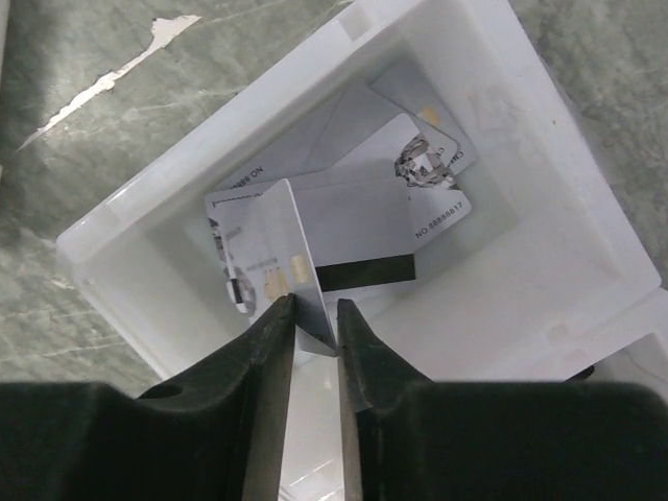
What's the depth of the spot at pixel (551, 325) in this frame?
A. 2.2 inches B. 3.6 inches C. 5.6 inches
C

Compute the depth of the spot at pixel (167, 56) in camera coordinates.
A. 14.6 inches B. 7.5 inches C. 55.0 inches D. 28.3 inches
B

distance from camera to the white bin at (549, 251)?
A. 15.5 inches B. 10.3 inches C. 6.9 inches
C

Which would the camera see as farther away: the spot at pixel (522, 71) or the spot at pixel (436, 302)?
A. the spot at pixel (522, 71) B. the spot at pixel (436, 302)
B

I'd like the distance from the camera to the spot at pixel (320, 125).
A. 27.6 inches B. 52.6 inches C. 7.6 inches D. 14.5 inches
C

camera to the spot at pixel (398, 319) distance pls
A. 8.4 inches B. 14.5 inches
A

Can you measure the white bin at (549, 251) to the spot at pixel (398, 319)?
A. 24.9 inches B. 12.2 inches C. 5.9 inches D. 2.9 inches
D

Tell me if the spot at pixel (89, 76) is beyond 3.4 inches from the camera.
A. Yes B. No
A

